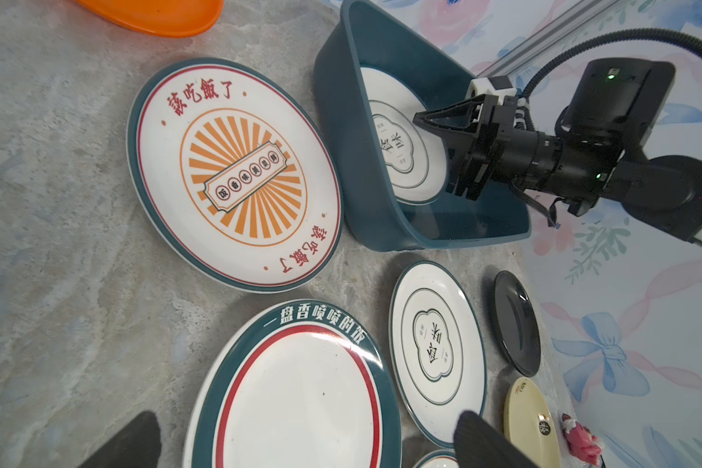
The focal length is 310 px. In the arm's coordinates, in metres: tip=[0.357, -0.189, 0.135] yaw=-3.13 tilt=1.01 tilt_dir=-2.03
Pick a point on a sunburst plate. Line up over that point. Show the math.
Sunburst plate: at (234, 178)
Spot straight below the gripper: (200, 404)
Error right in the image ≈ 0.010 m
Error up in the image ≈ 0.153 m
Image right, in the arm's axes = (cos(yaw), sin(yaw)) = (cos(-3.13), sin(-3.13)) = (-1.000, -0.012)
Image up, in the arm's axes = (-sin(yaw), cos(yaw)) = (0.012, -1.000)
Move = error right × image right + error up × image up = 0.010 × (-1.000, -0.012) + 0.153 × (0.012, -1.000) = (-0.008, -0.153) m
Goal = tip + move = (0.357, -0.189) + (-0.008, -0.153) = (0.349, -0.342) m
Distance to move = √((-0.008)² + (-0.153)²) = 0.153 m
Lined up before moving (within 0.02 m)? 0.153 ≥ 0.02, so no
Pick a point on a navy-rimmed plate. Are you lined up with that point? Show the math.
Navy-rimmed plate: at (296, 425)
Spot straight below the gripper: (200, 404)
Error right in the image ≈ 0.078 m
Error up in the image ≈ -0.017 m
Image right, in the arm's axes = (cos(yaw), sin(yaw)) = (cos(-3.13), sin(-3.13)) = (-1.000, -0.012)
Image up, in the arm's axes = (-sin(yaw), cos(yaw)) = (0.012, -1.000)
Move = error right × image right + error up × image up = 0.078 × (-1.000, -0.012) + (-0.017) × (0.012, -1.000) = (-0.078, 0.016) m
Goal = tip + move = (0.357, -0.189) + (-0.078, 0.016) = (0.279, -0.173) m
Distance to move = √((-0.078)² + 0.016²) = 0.080 m
Lined up (within 0.02 m)? 0.080 ≥ 0.02, so no
